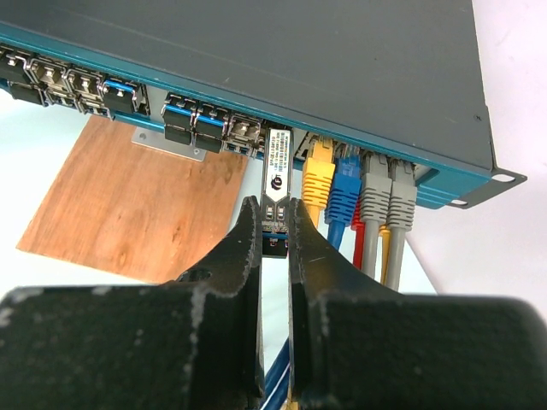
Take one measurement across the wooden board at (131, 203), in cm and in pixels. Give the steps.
Actual size ≈ 16.8 cm
Opposite edges: (113, 272), (147, 147)
Size in the image = √((147 − 113)² + (272 − 147)²) = 130 px
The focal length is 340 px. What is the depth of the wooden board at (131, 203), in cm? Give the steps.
Distance from the camera = focal length × actual size ÷ size in the image = 340 × 16.8 ÷ 130 = 43.9 cm
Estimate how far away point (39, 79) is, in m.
0.14
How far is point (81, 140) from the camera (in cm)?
43.4
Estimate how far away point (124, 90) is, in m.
0.15
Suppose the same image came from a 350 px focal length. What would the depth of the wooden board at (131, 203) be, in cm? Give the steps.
Distance from the camera = focal length × actual size ÷ size in the image = 350 × 16.8 ÷ 130 = 45.2 cm
